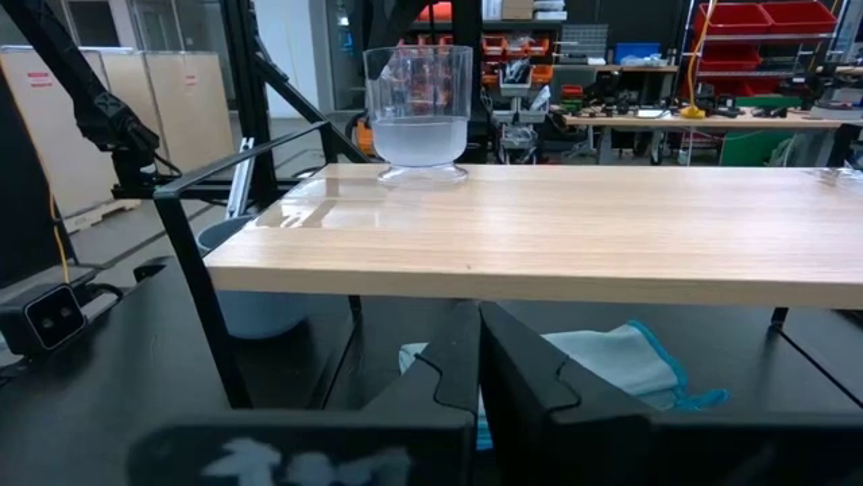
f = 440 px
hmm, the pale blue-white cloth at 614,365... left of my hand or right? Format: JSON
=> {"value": "right"}
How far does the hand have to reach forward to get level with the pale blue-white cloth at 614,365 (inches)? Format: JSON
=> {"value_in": 7}
